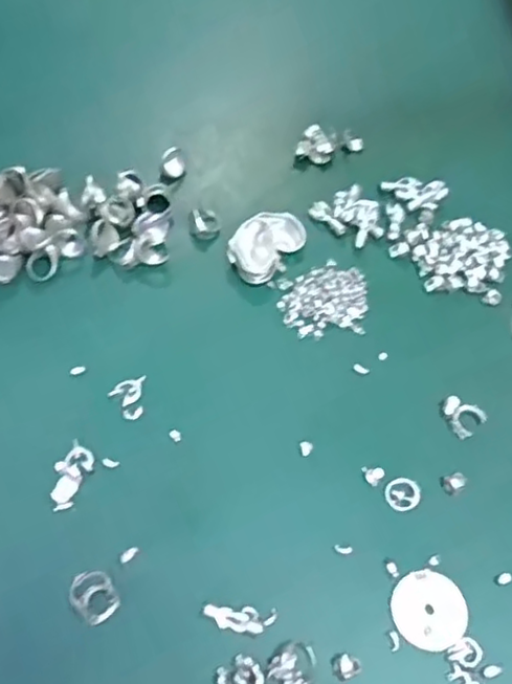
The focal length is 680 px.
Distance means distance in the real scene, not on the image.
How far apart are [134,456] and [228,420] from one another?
0.215 feet

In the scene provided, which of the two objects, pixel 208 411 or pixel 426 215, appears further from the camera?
pixel 426 215

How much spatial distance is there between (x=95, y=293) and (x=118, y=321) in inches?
1.14

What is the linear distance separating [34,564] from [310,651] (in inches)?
6.55

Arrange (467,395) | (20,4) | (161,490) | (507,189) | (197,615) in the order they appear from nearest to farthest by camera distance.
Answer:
(197,615) → (161,490) → (467,395) → (507,189) → (20,4)

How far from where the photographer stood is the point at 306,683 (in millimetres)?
369

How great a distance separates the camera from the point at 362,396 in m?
0.465

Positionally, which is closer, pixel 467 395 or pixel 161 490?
pixel 161 490

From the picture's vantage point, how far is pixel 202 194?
0.552 m

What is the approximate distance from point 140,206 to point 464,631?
1.208 ft

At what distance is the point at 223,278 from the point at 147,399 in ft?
0.374

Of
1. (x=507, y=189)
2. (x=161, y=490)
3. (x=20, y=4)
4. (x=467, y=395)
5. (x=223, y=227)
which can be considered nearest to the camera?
(x=161, y=490)

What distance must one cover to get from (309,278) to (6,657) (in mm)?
317

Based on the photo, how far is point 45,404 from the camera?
44.9cm

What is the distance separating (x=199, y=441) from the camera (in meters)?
0.441

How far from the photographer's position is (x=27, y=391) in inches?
17.84

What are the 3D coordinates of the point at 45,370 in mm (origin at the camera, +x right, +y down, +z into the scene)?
(-143, 19, 461)

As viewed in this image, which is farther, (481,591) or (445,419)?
(445,419)

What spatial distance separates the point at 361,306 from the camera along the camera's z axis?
50.0cm

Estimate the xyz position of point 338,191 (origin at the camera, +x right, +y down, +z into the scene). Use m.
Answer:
(0.067, -0.123, 0.558)

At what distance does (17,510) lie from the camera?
0.411 meters

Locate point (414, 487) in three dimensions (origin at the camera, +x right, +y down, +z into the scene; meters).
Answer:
(0.100, 0.092, 0.430)

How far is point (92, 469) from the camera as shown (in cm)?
42.5
